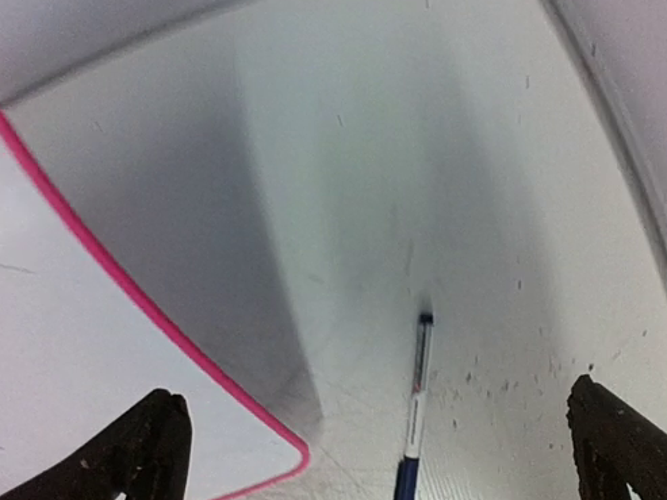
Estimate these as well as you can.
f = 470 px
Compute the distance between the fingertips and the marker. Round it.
around 25 centimetres

